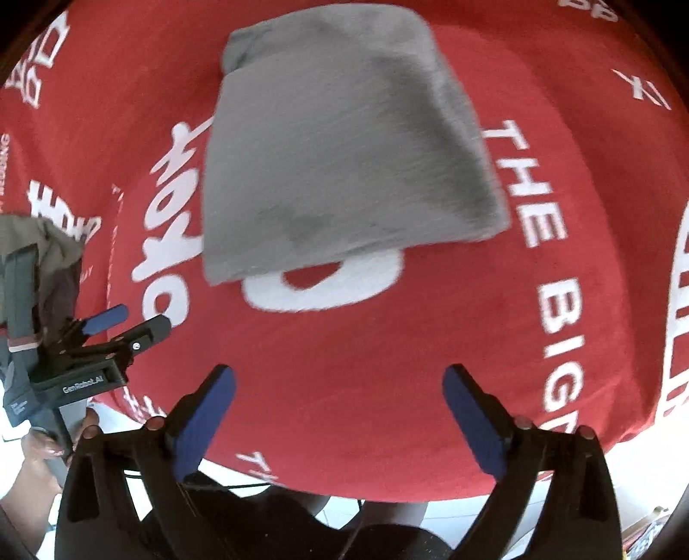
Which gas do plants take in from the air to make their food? Carbon dioxide
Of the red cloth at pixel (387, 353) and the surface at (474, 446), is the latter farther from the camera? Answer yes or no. No.
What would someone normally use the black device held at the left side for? Gripping and picking up objects
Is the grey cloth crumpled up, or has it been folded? The grey cloth has been folded into a fairly neat, flat shape.
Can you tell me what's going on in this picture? A folded grey cloth lies on a red fabric printed with white lettering, with a gripper's two open jaws in front of it and another hand-held gripper off to the left.
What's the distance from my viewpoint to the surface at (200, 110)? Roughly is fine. Approximately 0.27 m.
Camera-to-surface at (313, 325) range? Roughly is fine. The depth is 0.18 m.
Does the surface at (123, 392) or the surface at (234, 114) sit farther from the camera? My answer is the surface at (123, 392).
